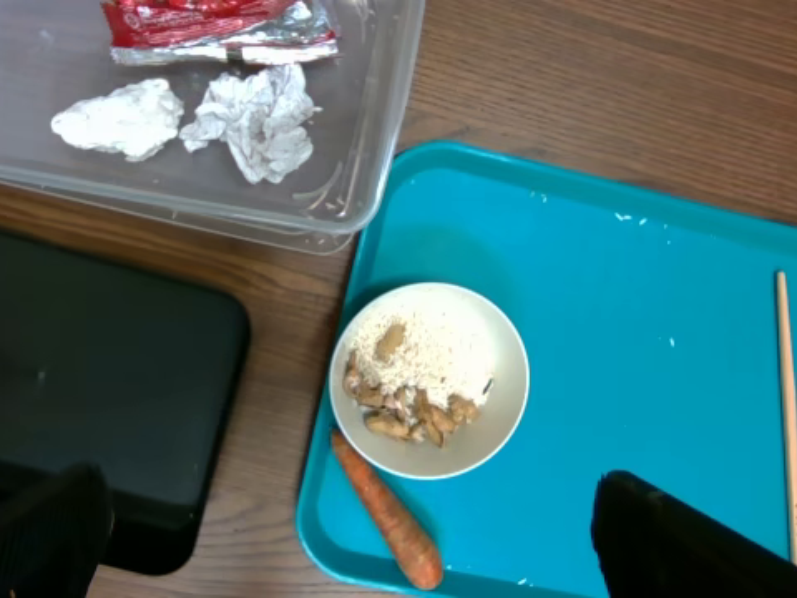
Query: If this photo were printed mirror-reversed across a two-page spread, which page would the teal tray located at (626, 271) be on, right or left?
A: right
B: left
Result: B
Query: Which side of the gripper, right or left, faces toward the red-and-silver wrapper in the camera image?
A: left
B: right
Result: A
